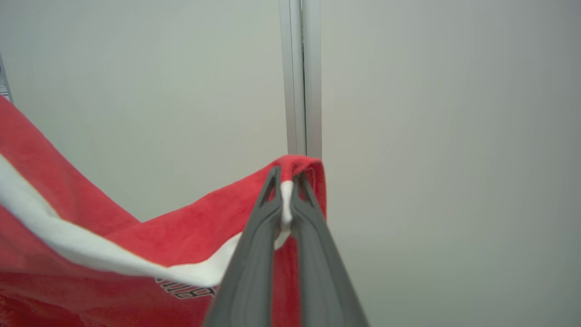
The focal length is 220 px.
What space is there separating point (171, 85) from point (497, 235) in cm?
68.2

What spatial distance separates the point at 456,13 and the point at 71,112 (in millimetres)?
781

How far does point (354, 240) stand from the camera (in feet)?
1.559

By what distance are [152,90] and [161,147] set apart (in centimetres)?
12.0

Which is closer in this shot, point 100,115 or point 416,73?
point 416,73

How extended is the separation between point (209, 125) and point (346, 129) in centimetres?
26.8

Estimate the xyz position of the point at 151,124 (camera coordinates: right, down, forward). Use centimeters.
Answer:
(-29.2, -7.4, 47.1)

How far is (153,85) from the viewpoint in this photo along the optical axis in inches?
17.61

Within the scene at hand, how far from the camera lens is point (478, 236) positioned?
40.4 cm

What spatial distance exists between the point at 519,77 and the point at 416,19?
0.605 feet

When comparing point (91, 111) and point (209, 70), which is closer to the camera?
point (209, 70)

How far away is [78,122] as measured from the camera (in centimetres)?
49.4

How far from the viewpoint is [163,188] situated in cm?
50.4

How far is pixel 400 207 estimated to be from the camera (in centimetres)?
43.1

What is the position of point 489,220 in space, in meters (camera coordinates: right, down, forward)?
(0.364, 0.111, 0.392)

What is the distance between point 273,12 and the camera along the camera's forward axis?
1.232 ft

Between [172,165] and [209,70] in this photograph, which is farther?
[172,165]

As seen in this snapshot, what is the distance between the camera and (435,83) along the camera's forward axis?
0.366 metres

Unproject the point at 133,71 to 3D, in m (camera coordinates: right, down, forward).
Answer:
(-0.316, -0.178, 0.447)

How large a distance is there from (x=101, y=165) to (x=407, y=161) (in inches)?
26.25

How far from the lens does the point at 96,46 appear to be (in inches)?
17.44
